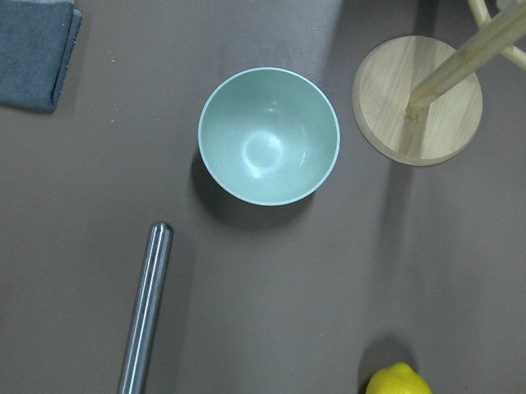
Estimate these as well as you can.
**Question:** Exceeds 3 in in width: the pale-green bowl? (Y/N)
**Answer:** Y

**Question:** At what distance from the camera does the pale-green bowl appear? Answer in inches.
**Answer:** 16

